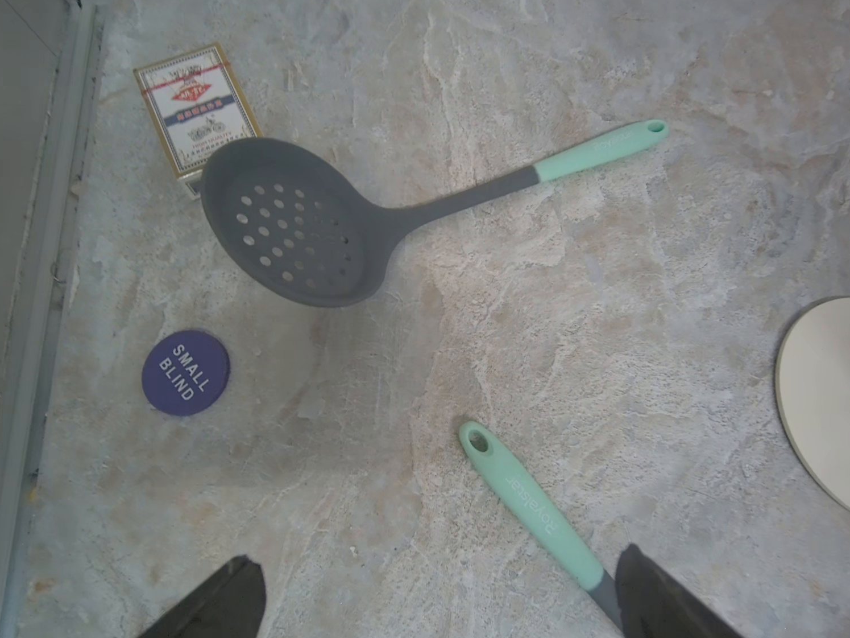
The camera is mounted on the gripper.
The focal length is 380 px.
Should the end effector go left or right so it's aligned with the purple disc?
Left.
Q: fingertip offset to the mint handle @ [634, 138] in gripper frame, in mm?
Right: 138 millimetres, up: 93 millimetres, forward: 247 millimetres.
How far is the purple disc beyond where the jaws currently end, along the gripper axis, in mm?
131 millimetres.
